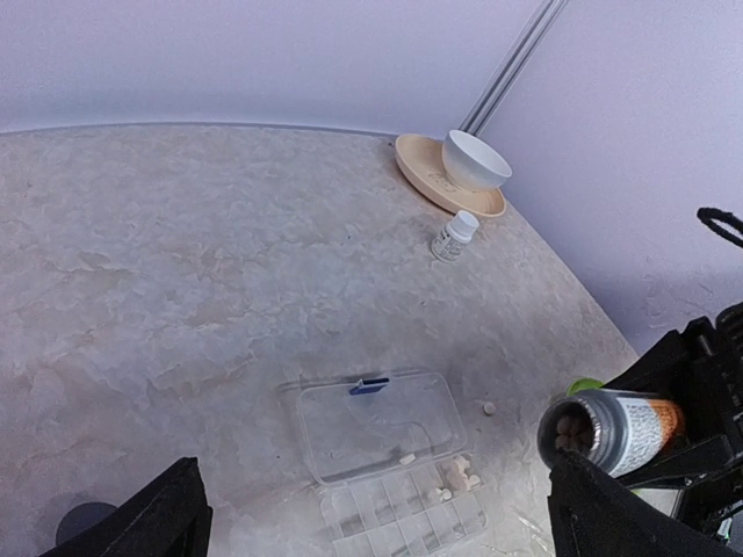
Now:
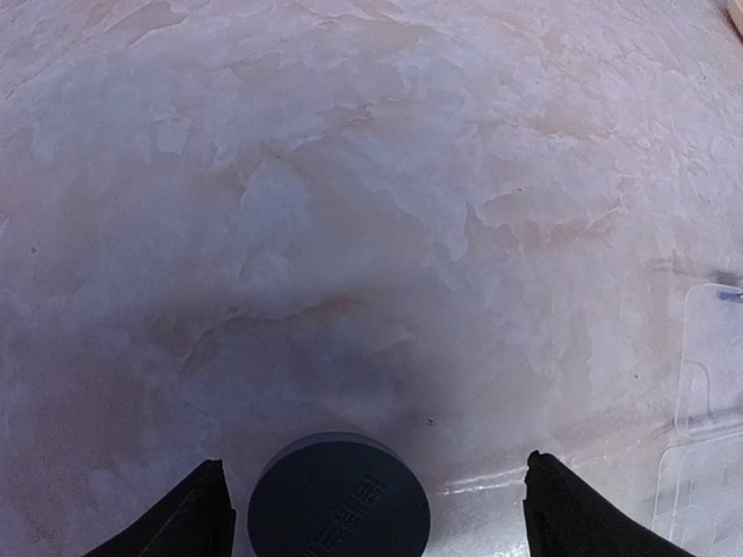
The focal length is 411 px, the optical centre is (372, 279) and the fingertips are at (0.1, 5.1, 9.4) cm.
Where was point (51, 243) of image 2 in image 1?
out of view
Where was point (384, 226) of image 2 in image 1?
[104, 398]
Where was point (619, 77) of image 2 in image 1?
[259, 268]
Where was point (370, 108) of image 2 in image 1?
[92, 332]
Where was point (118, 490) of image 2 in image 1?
out of view
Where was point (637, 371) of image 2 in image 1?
[279, 454]
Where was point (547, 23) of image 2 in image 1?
[206, 244]
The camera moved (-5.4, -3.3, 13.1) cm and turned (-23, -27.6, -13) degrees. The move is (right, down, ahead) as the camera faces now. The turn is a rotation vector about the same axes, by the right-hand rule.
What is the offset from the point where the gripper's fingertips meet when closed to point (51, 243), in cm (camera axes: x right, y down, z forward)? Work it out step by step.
Match in image 1: out of view, so can't triangulate
Estimated depth ≈ 12.1 cm
Right of the camera ≈ -12.1 cm
Down from the camera ≈ -1.4 cm
Offset = (right, down, depth) − fingertips = (-12.1, -1.4, 12.1) − (0.1, 5.1, 9.4) = (-12.2, -6.5, 2.7) cm
Between the fingers? no
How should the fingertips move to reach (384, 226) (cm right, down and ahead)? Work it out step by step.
Match in image 1: (104, 398)
Lens distortion: too large to triangulate
Estimated depth ≈ 14.0 cm
Right of the camera = (x − centre x) × depth / focal length = (384 − 372) × 14.0 / 411 = 0.4 cm
Down from the camera = (y − centre y) × depth / focal length = (226 − 279) × 14.0 / 411 = -1.8 cm
Offset = (right, down, depth) − fingertips = (0.4, -1.8, 14.0) − (0.1, 5.1, 9.4) = (0.3, -6.9, 4.6) cm
Between the fingers? no
